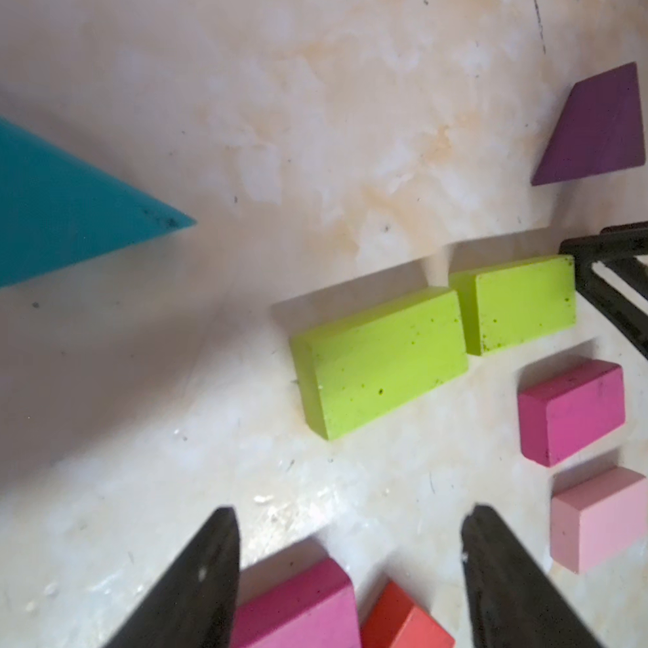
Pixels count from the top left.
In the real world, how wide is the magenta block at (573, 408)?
32 millimetres wide.
